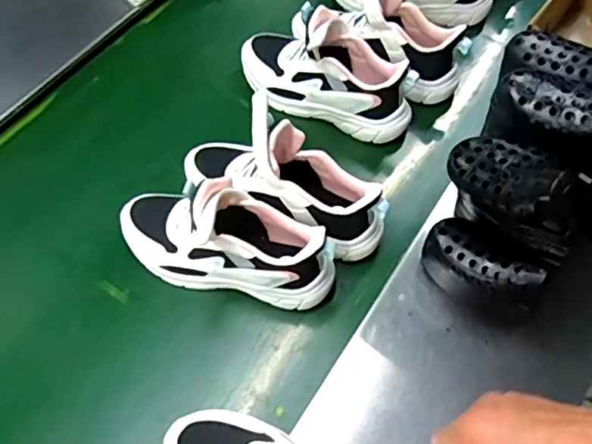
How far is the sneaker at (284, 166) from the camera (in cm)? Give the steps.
Opposite edges: (189, 150), (382, 236)
Actual size across the line of sight ~ 24.7 cm
Size in pixels = sqrt((382 - 189)**2 + (236 - 150)**2) = 211 px
Focal length ~ 560 px
Depth = focal length * actual size / size in pixels = 560 * 24.7 / 211 = 65.6 cm
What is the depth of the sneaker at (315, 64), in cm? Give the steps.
Opposite edges: (252, 35), (402, 134)
Actual size across the line of sight ~ 24.4 cm
Size in pixels = sqrt((402 - 252)**2 + (134 - 35)**2) = 180 px
Depth = focal length * actual size / size in pixels = 560 * 24.4 / 180 = 75.9 cm
